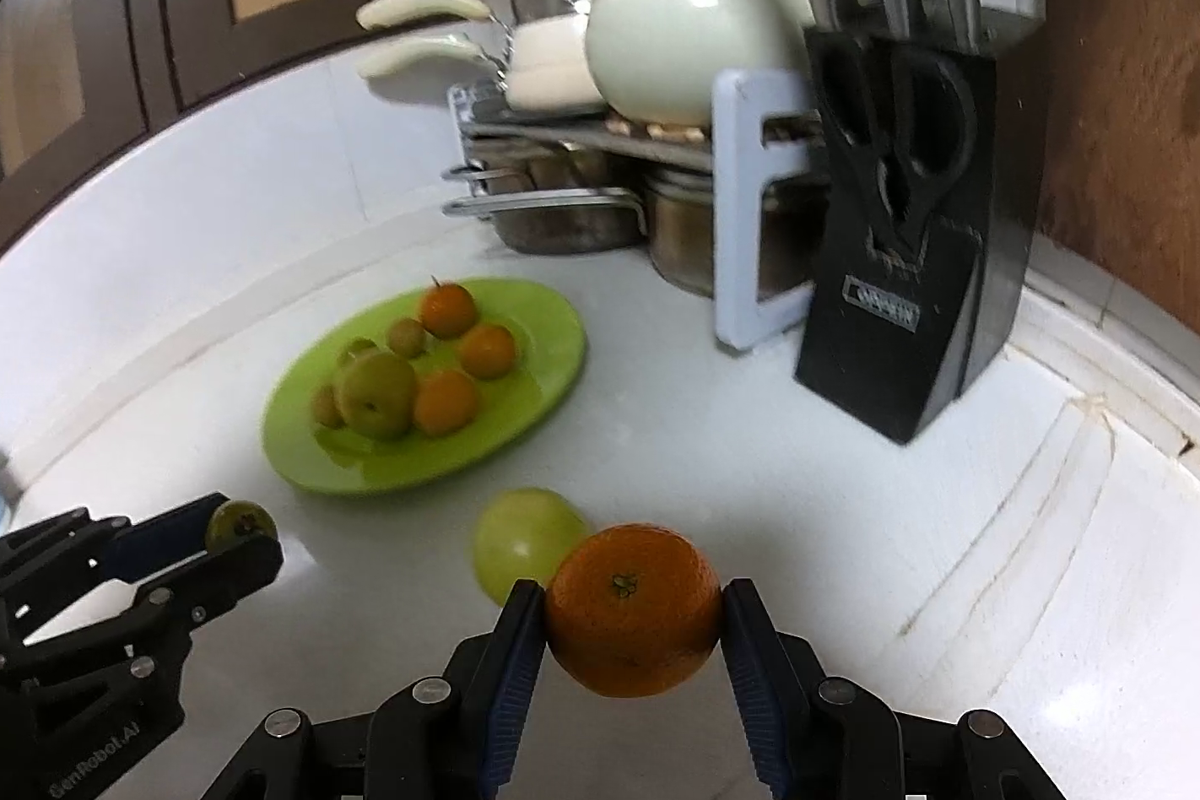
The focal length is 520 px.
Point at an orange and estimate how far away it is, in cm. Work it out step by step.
Location: (632, 604)
Edges: (545, 610), (720, 610)
Span in pixels = 720 - 545 = 175 px
Physical span ≈ 3.8 cm
Depth = focal length * physical span / span in pixels = 520 * 3.8 / 175 = 11.3 cm
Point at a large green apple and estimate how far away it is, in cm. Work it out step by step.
Location: (529, 532)
Edges: (479, 582), (563, 498)
Span in pixels = sqrt((563 - 479)^2 + (582 - 498)^2) = 119 px
Physical span ≈ 4.5 cm
Depth = focal length * physical span / span in pixels = 520 * 4.5 / 119 = 19.7 cm
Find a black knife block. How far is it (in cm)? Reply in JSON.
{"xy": [900, 337], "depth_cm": 22.4}
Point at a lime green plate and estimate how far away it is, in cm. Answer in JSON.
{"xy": [322, 460], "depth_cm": 25.9}
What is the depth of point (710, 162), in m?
0.239
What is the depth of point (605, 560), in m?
0.111
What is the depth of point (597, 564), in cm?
11.1
